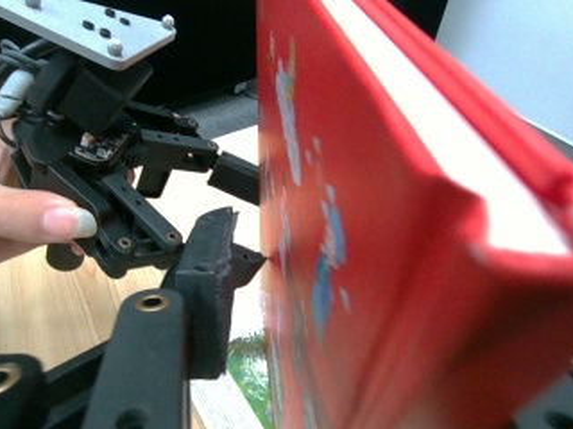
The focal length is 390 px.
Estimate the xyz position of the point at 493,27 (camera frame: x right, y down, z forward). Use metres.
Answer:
(0.746, -0.679, 1.460)

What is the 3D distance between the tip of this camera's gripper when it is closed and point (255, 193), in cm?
14.4

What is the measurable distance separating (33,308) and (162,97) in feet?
4.256

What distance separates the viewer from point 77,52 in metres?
0.145

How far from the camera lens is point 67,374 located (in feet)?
0.197

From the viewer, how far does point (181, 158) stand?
8.95 inches

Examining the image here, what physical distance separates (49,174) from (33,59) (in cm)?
5.1

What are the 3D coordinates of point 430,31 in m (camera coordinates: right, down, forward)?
(0.503, -0.644, 1.398)

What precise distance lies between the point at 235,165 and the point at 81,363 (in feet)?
0.616

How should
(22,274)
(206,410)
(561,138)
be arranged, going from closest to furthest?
(206,410) → (22,274) → (561,138)

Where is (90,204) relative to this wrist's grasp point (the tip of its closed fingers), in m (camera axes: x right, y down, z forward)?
(-0.084, -0.011, 0.048)

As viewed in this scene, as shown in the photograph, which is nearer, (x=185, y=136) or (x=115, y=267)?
(x=115, y=267)

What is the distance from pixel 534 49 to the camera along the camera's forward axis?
1377 mm

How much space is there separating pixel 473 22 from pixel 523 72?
271mm

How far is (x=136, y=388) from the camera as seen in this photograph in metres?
0.052

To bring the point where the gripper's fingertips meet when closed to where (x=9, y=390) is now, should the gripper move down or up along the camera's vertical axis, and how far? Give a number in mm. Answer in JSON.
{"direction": "down", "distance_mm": 19}

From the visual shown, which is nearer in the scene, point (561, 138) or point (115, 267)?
point (115, 267)

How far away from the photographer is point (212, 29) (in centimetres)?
140.4

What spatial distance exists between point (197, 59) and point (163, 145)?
1.377 m

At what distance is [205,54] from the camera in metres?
1.454

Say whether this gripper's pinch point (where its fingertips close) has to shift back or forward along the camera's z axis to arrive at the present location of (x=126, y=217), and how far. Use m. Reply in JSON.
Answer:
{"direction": "forward", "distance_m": 0.062}

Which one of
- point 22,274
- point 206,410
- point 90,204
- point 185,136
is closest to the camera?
point 90,204

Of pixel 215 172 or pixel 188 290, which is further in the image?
pixel 215 172

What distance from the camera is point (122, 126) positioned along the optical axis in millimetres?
204

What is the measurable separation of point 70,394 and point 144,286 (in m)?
0.280

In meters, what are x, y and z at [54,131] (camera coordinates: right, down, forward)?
(-0.107, -0.038, 0.170)

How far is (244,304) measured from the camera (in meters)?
0.315
